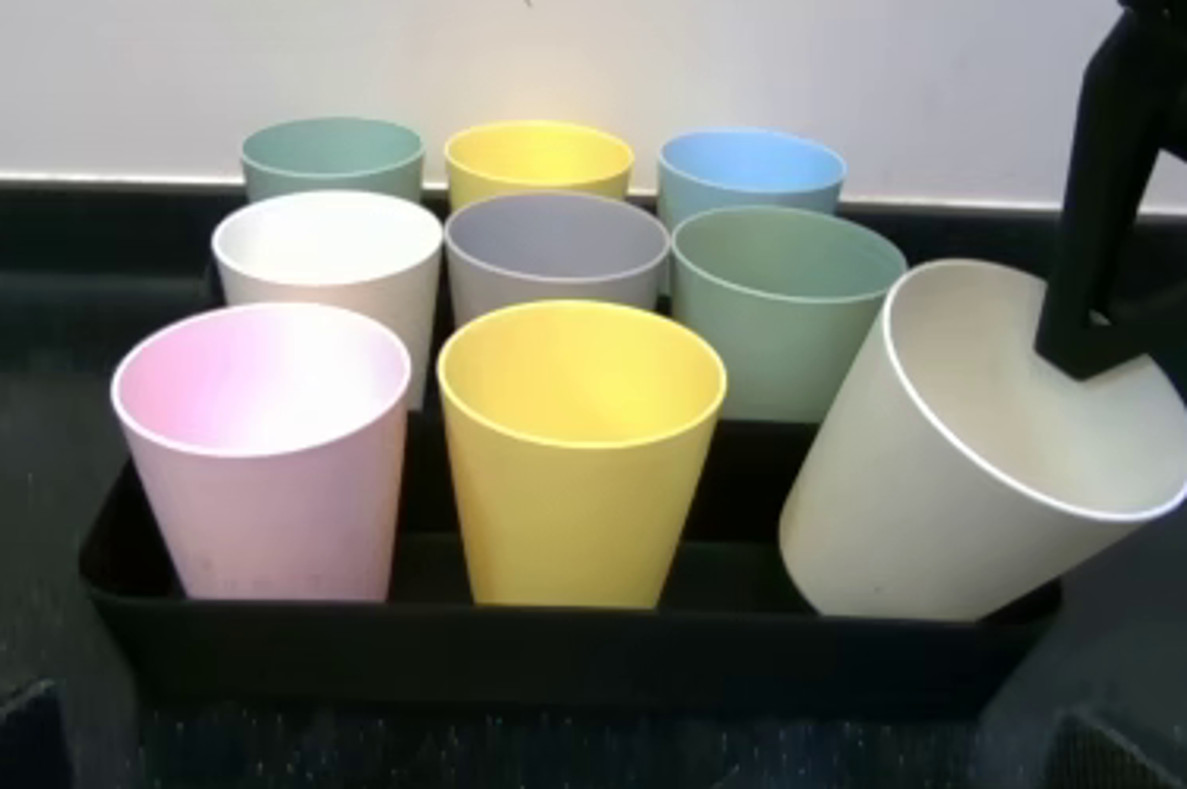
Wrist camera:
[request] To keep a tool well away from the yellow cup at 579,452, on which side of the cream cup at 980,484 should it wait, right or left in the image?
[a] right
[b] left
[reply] a
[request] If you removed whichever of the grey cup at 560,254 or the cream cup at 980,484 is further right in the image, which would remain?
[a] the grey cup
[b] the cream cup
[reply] a
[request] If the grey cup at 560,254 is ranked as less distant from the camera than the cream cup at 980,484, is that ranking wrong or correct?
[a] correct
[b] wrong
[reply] b
